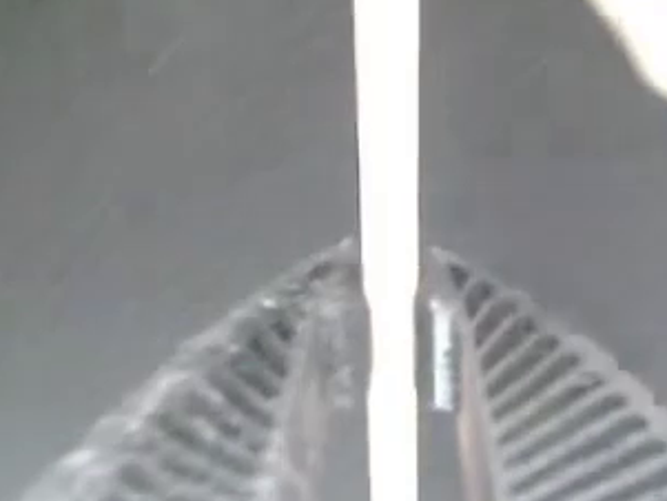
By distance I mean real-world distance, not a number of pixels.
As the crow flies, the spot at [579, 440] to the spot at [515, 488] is 0.9 cm.
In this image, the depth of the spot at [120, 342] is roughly 23.1 cm.
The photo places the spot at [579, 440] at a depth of 9.7 cm.
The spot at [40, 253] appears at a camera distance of 22.5 cm.
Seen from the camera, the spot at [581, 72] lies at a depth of 24.8 cm.
